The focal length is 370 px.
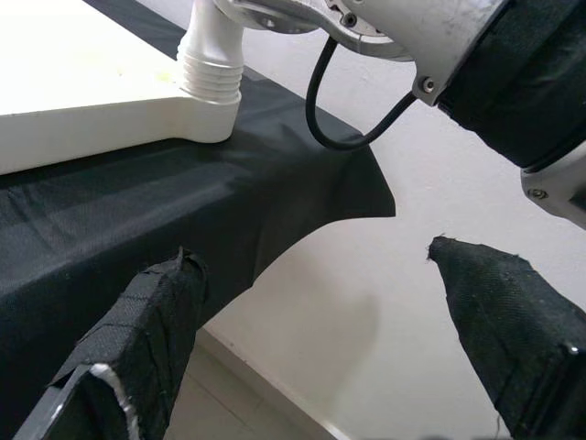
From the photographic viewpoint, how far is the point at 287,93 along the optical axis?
438 mm

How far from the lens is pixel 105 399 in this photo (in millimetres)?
61

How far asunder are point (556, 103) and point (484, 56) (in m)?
0.027

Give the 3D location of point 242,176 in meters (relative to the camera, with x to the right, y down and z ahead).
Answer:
(-0.041, -0.033, 0.282)

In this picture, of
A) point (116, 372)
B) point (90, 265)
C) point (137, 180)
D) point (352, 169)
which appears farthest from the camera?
point (352, 169)

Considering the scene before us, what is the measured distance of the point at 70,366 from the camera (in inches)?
2.40

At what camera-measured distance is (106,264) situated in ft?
0.646

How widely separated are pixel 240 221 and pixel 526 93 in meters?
0.208

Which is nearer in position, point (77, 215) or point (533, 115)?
point (533, 115)

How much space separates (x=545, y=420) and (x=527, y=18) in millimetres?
105

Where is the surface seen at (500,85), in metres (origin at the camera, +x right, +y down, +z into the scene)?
(0.067, -0.044, 0.120)

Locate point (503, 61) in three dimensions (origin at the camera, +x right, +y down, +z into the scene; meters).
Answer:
(0.065, -0.050, 0.115)

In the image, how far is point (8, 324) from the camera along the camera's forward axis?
0.538 feet

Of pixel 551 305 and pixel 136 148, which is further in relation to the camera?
pixel 136 148

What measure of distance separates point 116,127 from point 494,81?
234mm

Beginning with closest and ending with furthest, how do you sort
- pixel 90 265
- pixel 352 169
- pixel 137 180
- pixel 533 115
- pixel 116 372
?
1. pixel 116 372
2. pixel 533 115
3. pixel 90 265
4. pixel 137 180
5. pixel 352 169

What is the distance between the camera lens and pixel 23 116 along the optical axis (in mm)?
209

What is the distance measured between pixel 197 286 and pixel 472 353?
2.65 inches

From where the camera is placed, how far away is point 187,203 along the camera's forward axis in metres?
0.242

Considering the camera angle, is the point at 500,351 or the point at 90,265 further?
the point at 90,265

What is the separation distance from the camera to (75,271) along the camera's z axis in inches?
7.25

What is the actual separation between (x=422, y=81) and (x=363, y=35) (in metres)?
0.034

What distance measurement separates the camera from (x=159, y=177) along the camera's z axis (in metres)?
0.250
